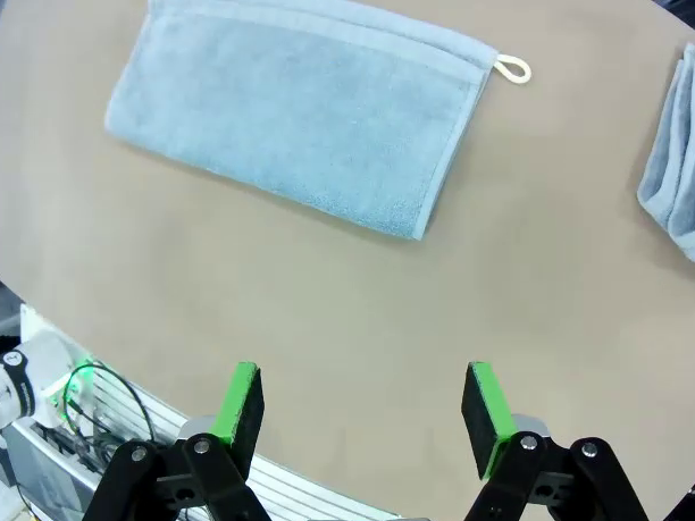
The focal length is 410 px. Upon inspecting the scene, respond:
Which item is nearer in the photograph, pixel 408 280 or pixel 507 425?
pixel 507 425

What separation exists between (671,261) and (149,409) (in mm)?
764

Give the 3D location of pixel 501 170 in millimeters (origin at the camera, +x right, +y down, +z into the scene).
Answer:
(125, -73, 314)

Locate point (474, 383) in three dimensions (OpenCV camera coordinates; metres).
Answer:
(0.041, 0.039, 0.124)

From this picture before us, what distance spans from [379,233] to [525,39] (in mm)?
211

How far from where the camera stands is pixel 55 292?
0.451 meters

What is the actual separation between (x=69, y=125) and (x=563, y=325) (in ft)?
1.883

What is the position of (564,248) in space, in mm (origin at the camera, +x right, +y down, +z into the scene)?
(182, -11, 313)

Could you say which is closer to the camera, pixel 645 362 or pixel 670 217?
pixel 670 217

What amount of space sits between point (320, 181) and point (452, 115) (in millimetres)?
123

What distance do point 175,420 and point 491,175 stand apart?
1.987ft

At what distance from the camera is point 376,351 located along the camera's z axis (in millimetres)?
366

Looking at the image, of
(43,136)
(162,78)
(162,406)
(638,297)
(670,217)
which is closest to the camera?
(670,217)

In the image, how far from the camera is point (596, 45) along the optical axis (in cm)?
27.3

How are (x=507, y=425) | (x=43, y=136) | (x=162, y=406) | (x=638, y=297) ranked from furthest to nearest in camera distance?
(x=162, y=406)
(x=43, y=136)
(x=638, y=297)
(x=507, y=425)

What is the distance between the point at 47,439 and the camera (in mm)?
687

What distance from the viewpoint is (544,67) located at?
28.9 centimetres

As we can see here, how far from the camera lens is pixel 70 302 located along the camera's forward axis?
446 mm

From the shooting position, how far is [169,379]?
429 mm

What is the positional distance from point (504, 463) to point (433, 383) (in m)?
0.285

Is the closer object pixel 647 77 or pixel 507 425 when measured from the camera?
pixel 507 425

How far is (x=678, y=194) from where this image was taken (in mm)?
257

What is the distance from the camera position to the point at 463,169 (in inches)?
12.63
